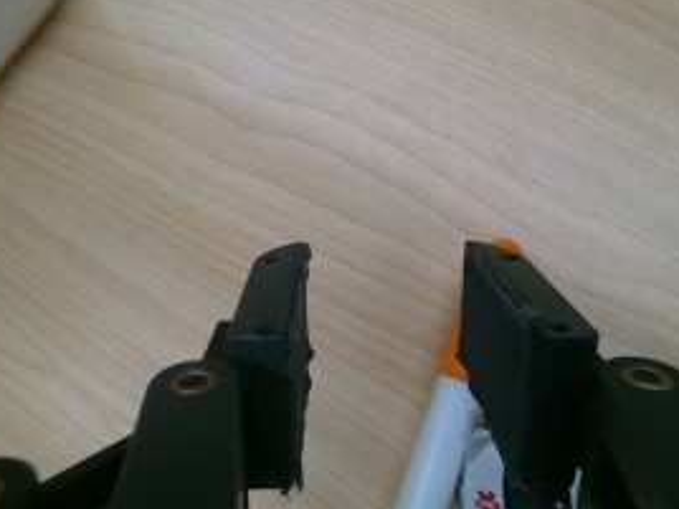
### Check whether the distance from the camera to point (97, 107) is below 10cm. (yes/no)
no

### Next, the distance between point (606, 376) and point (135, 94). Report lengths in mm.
191

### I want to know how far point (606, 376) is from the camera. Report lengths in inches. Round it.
3

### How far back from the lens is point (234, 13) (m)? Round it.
0.21

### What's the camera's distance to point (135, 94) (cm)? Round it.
21

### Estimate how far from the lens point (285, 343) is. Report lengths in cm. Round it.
7

